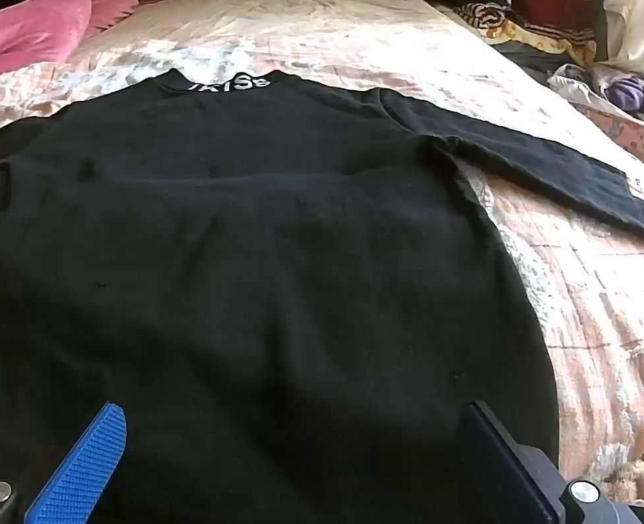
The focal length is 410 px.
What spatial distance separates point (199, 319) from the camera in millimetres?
191

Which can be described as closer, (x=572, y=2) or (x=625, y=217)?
(x=625, y=217)

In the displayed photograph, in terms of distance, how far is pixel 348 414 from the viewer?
0.554 feet

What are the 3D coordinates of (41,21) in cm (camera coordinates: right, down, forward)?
(-56.1, -51.6, 58.1)

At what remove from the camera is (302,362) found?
0.183 meters

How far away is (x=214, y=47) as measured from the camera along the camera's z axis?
0.621 meters

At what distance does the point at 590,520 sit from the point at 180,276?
203mm

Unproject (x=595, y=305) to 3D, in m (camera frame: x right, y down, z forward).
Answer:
(0.178, 0.024, 0.219)

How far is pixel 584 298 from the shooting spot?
0.222m

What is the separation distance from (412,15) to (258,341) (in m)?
1.148

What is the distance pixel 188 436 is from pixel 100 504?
0.055m

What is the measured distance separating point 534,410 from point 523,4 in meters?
1.795

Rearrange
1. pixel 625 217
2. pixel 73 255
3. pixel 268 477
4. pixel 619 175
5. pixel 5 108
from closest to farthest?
pixel 268 477 < pixel 73 255 < pixel 625 217 < pixel 619 175 < pixel 5 108

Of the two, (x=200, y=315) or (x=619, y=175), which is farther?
(x=619, y=175)

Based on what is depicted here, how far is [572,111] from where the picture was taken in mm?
502

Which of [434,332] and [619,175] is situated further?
[619,175]

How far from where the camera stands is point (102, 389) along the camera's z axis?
6.44 inches

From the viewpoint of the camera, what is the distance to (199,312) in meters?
0.193

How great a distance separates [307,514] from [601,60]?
1.993m

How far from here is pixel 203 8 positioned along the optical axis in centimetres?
110.6

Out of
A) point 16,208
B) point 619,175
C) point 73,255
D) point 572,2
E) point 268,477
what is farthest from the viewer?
point 572,2

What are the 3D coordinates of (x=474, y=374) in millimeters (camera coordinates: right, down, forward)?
(74, 53, 182)

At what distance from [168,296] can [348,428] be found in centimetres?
11.0
